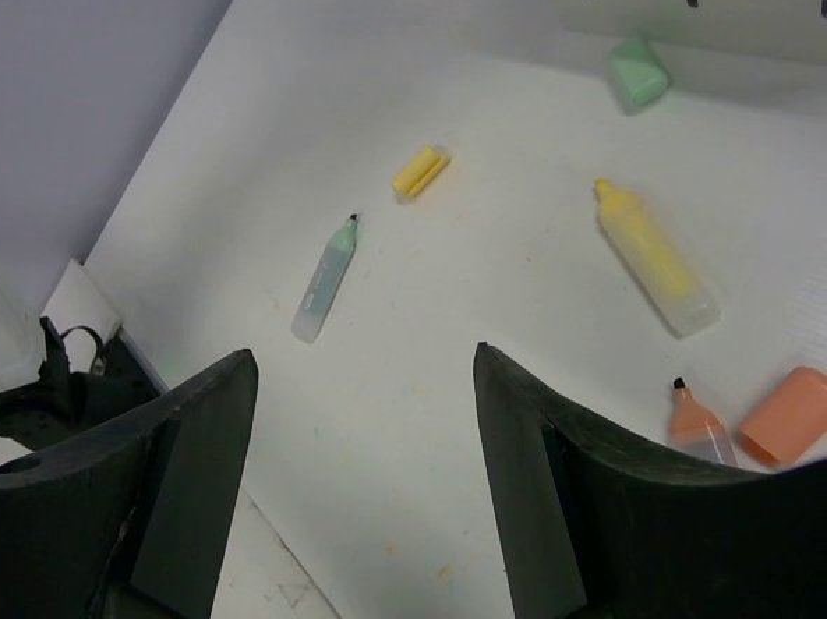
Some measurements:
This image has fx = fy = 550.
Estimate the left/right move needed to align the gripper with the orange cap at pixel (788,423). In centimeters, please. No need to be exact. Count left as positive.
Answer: -18
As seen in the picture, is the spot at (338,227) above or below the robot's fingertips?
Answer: above
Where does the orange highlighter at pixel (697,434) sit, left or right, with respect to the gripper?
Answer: right
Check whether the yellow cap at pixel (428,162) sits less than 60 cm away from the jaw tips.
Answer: yes
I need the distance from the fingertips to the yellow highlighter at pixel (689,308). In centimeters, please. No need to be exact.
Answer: 20
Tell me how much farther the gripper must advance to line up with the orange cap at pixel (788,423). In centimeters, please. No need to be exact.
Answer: 2
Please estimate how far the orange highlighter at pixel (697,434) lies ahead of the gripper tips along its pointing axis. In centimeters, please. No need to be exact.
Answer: 3
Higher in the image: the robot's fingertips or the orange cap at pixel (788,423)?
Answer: the robot's fingertips
